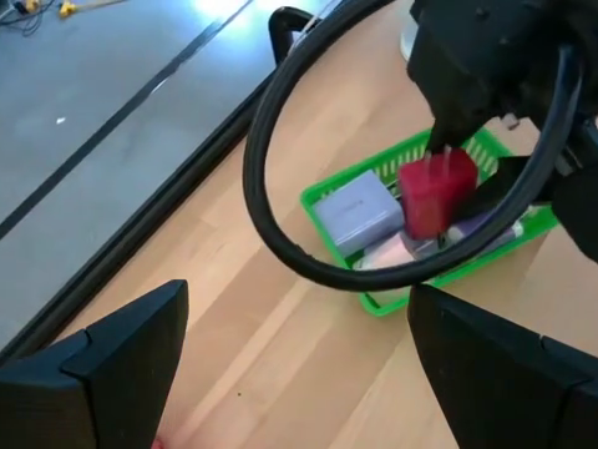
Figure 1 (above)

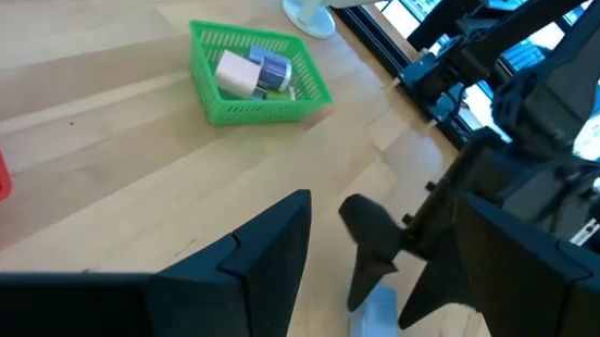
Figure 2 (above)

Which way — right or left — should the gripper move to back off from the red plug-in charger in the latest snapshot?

right

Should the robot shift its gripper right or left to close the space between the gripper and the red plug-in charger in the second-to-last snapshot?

right

